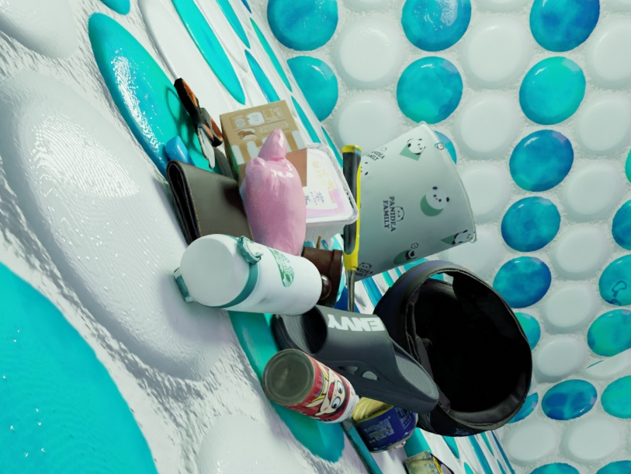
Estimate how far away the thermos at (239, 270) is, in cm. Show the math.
Edges: (174, 271), (322, 287)
True size parallel to the image plane ≈ 14.2 cm
Size in the image = √((322 - 174)² + (287 - 271)²) = 149 px
Focal length ≈ 710 px
Depth = focal length × true size / size in the image = 710 × 14.2 / 149 = 67.7 cm
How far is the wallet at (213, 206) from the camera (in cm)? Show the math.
Edges: (168, 163), (251, 236)
True size parallel to the image plane ≈ 11.2 cm
Size in the image = √((251 - 168)² + (236 - 163)²) = 111 px
Depth = focal length × true size / size in the image = 710 × 11.2 / 111 = 71.6 cm
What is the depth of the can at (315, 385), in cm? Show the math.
Edges: (265, 365), (353, 409)
True size parallel to the image plane ≈ 9.8 cm
Size in the image = √((353 - 265)² + (409 - 365)²) = 98 px
Depth = focal length × true size / size in the image = 710 × 9.8 / 98 = 71.0 cm
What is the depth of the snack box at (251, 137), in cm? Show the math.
Edges: (224, 142), (307, 142)
True size parallel to the image plane ≈ 10.9 cm
Size in the image = 307 - 224 = 83 px
Depth = focal length × true size / size in the image = 710 × 10.9 / 83 = 93.2 cm
